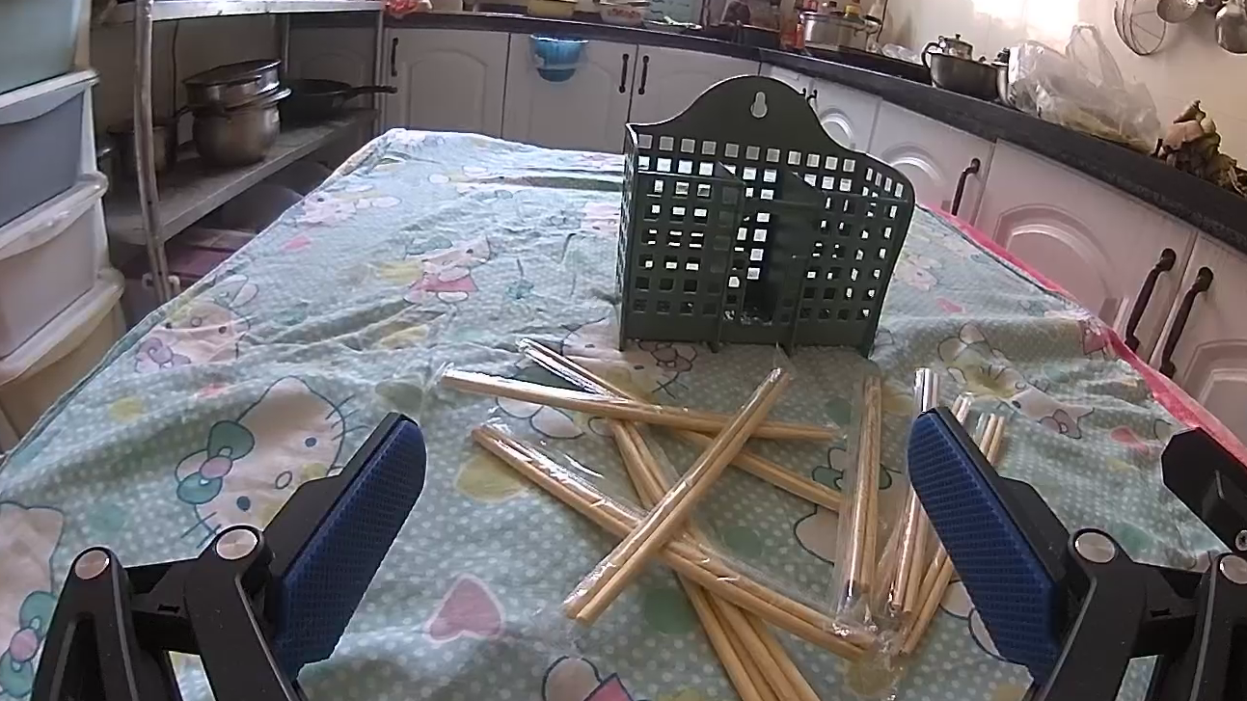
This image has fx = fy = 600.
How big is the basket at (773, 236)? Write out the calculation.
Actual span ≈ 17.5 cm
Edge pixels: (762, 343), (771, 79)
Span in the image = √((771 − 762)² + (343 − 79)²) = 264 px
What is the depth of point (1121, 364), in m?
0.40
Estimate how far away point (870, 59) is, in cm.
139.7
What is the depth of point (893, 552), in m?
0.21
